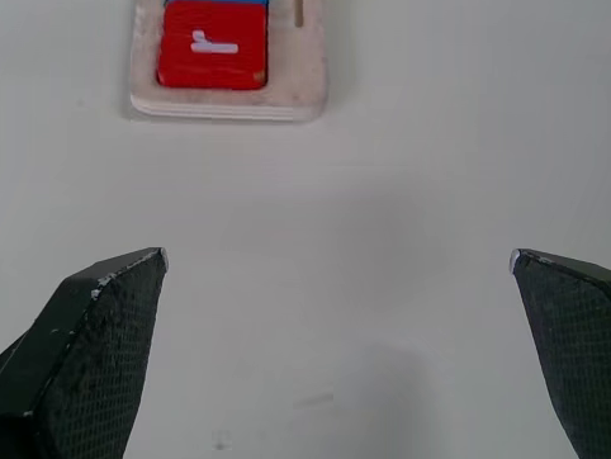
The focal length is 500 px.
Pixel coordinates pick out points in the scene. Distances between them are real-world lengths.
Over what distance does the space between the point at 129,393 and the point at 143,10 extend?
12.3 centimetres

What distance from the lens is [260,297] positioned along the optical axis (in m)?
0.126

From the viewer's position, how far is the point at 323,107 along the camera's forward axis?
0.151 m

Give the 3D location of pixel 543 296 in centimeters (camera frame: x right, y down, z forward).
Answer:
(4.3, 1.2, 9.1)

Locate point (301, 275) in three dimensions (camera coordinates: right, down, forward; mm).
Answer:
(-1, 12, 130)

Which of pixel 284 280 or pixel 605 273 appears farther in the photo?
pixel 284 280

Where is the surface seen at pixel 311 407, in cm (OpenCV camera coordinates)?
(0.1, 4.2, 11.7)

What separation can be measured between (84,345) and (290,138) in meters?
0.096

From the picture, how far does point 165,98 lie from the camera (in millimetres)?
144

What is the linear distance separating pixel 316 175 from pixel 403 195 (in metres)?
0.026

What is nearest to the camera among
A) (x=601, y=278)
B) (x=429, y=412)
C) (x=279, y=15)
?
(x=601, y=278)

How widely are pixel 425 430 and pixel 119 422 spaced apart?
7.2 cm

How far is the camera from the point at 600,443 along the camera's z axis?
0.074 m

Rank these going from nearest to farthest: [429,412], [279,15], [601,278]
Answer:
[601,278], [429,412], [279,15]

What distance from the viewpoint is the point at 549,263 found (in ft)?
0.292

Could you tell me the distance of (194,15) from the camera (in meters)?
0.150

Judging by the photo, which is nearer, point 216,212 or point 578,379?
point 578,379

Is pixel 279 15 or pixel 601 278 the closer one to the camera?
pixel 601 278

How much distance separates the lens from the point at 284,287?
0.128 meters

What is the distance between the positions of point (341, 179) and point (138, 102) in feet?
0.207

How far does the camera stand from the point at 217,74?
0.144m

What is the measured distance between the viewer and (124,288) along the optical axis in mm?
79

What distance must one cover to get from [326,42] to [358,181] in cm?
5.2
